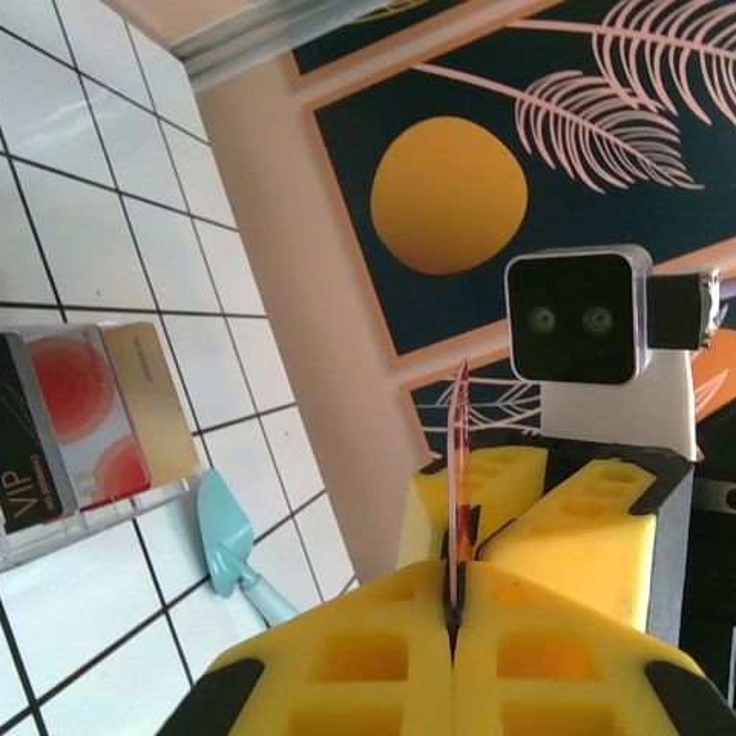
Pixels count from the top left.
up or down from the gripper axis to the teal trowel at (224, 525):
Down
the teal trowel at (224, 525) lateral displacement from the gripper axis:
Left by 0.165 m
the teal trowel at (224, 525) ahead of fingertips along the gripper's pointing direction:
0.277 m
